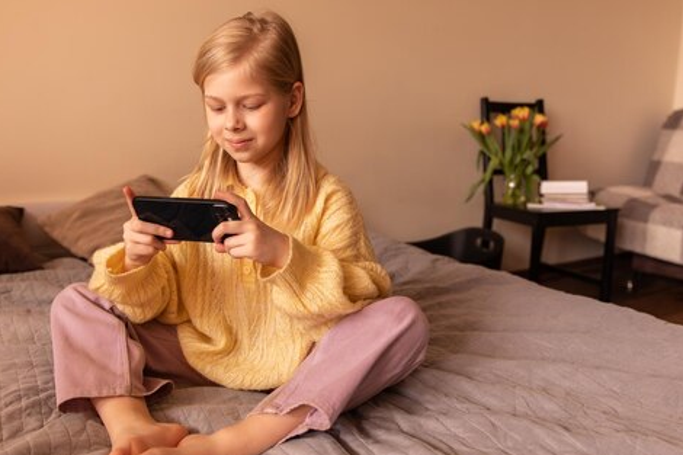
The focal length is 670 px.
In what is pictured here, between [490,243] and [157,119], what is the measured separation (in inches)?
47.2

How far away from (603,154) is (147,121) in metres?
2.19

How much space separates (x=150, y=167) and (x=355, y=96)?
0.78 meters

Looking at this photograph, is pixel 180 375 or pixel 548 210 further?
pixel 548 210

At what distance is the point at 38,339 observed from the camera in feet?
3.99

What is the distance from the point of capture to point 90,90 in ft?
6.42

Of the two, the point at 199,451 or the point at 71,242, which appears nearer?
the point at 199,451

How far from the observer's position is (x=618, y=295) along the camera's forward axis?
281 cm

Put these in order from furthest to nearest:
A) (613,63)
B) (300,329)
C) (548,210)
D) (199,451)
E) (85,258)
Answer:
(613,63), (548,210), (85,258), (300,329), (199,451)

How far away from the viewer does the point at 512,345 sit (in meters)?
1.28

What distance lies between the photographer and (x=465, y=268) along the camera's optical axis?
5.85ft

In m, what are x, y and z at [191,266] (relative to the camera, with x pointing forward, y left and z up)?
(1.14, 0.26, -0.07)

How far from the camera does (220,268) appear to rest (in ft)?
3.68

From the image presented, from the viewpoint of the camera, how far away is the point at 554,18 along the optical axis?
290cm

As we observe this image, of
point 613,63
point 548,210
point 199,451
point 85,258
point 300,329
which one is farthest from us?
point 613,63

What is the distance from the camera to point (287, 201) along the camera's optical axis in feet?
3.64

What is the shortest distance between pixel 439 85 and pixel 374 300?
1.74 m

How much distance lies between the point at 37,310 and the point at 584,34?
8.50 ft

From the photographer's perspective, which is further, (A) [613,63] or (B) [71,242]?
(A) [613,63]

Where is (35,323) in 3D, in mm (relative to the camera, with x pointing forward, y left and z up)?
(1277, 585, -183)

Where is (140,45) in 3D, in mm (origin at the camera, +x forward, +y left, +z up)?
(1999, 603, 544)

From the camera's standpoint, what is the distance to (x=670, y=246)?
2.66 metres

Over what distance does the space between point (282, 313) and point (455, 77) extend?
1.89 meters
